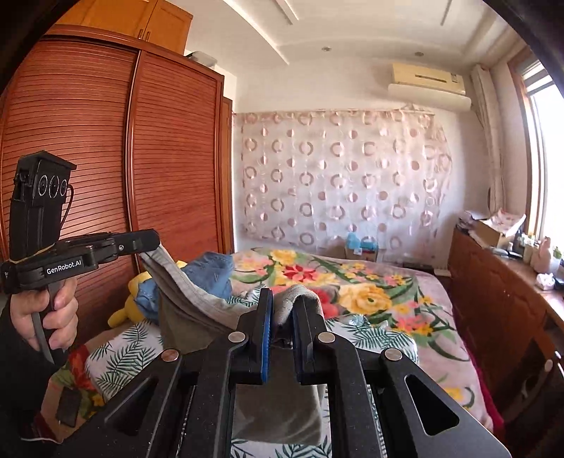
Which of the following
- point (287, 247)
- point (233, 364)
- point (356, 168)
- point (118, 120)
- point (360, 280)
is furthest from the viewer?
point (287, 247)

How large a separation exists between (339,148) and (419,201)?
912 mm

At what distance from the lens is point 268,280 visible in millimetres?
1208

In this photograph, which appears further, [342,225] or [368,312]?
[342,225]

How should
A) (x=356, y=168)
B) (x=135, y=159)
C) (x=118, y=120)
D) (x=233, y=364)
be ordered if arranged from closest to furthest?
(x=233, y=364) < (x=118, y=120) < (x=135, y=159) < (x=356, y=168)

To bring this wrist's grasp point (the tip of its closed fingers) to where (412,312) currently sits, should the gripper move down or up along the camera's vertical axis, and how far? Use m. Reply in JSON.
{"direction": "down", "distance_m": 0.296}

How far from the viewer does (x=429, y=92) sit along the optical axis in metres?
1.256

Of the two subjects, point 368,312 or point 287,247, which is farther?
point 287,247

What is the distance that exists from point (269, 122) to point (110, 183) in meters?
1.837

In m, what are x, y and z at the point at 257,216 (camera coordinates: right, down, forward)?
(-0.256, -0.289, 2.424)

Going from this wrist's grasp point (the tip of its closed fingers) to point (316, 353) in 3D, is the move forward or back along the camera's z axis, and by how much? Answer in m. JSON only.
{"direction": "back", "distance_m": 0.051}

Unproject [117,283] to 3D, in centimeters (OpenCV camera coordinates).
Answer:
(-70.4, 17.6, 75.6)

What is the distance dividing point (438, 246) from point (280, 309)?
228.4 centimetres

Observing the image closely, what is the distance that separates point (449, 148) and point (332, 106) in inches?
49.01

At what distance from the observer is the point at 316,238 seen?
7.377 feet

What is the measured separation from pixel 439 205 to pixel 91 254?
2302 millimetres

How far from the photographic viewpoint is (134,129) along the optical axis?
2.399 feet

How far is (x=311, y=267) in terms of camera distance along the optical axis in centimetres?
139.1

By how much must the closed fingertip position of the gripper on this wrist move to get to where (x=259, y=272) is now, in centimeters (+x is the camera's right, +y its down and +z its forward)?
(-12.4, 13.3, 115.2)

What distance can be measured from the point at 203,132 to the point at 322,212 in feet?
4.494

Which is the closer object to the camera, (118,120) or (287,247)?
(118,120)

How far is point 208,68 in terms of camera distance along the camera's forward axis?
1.017m

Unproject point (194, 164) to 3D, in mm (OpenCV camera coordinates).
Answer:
(-499, -457, 1160)

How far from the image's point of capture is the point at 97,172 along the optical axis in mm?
621

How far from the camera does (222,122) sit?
1326 mm

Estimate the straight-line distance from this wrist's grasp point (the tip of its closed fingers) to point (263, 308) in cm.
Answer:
2.9

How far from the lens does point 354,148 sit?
6.160 ft
